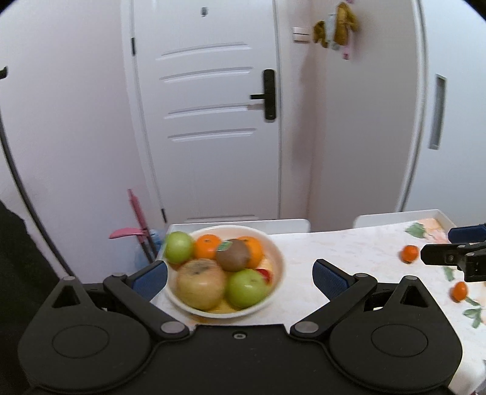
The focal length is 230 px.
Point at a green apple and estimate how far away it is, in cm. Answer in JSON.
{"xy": [247, 288], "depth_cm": 28.4}
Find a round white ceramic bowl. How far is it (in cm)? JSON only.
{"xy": [225, 232], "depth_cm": 43.0}
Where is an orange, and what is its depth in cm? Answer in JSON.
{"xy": [257, 255], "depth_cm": 35.5}
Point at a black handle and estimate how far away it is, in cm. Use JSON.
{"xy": [267, 96], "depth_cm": 106.6}
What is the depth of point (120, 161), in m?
1.025
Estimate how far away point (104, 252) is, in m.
0.848
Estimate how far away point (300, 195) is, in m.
1.398
